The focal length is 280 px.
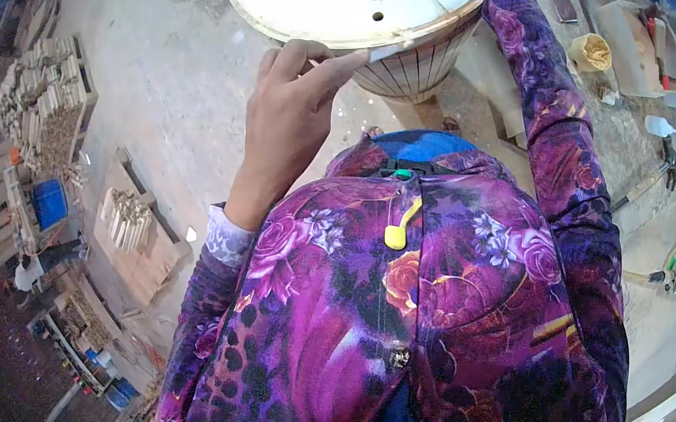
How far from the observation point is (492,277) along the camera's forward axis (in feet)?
0.46

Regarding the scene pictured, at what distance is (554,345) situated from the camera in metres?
0.11

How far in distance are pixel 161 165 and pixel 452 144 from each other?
1.81m

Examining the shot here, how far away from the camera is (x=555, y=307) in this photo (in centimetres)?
12.0

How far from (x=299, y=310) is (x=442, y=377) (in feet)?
0.29

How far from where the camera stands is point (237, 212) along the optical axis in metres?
0.25

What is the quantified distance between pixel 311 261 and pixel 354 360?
2.54 inches

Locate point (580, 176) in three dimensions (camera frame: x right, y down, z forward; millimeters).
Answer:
(204, -37, 167)

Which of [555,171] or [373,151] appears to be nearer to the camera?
[555,171]

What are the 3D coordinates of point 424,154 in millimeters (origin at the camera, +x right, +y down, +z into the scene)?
(87, -59, 272)

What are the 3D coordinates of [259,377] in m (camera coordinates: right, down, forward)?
(-0.047, 0.095, 0.135)

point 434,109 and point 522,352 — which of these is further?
point 434,109

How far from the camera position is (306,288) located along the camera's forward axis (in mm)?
158

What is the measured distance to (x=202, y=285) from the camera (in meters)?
0.27

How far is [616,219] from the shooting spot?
11.21 inches

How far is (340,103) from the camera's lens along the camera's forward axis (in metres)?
1.17

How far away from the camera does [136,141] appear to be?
1538 millimetres

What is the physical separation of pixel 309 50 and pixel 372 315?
0.20m

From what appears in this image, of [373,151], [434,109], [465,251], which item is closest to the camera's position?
[465,251]

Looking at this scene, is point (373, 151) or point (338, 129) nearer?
point (373, 151)

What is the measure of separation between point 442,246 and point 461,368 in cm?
7.3

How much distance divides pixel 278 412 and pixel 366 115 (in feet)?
3.83

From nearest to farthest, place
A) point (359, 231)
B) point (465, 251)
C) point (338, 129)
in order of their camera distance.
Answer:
1. point (465, 251)
2. point (359, 231)
3. point (338, 129)
